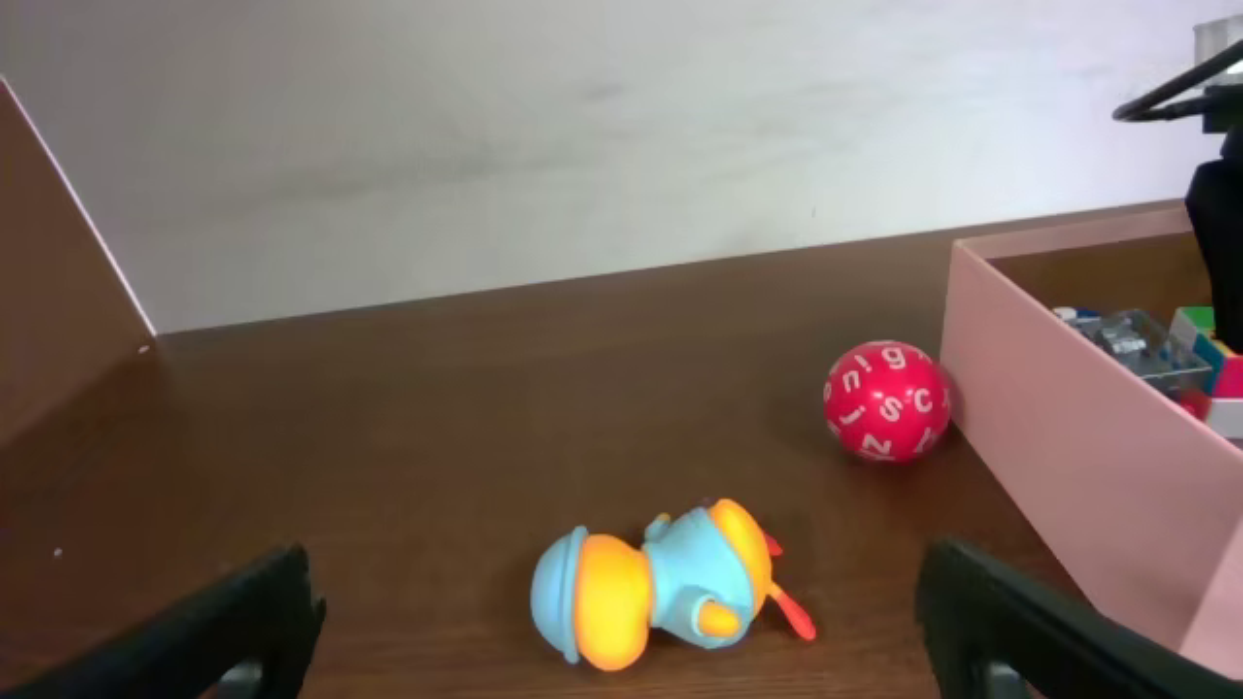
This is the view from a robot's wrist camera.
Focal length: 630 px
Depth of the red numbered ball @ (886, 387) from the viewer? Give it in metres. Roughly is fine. About 0.32 metres
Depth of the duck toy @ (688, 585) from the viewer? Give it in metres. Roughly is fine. About 0.25 metres
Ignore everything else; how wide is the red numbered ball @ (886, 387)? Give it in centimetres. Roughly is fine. About 6 centimetres
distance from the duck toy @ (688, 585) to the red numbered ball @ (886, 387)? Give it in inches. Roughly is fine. About 6 inches
